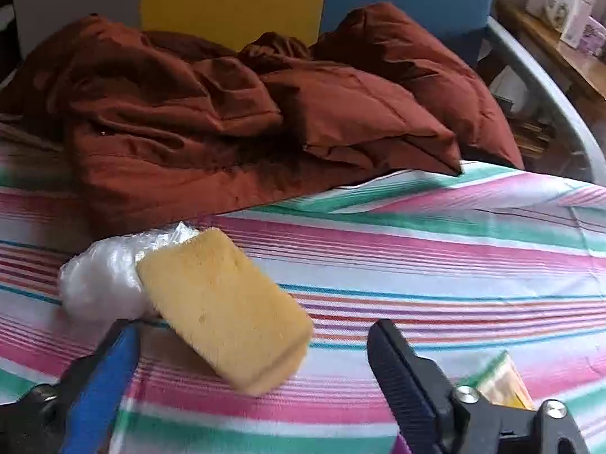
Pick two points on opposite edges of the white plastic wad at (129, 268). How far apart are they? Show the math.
Real span ≈ 3.7 cm
Edges: (122, 236), (140, 317)
Span in the image = √((140 - 122)² + (317 - 236)²) = 83 px
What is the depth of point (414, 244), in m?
0.201
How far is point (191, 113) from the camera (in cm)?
18.4
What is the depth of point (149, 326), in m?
0.164
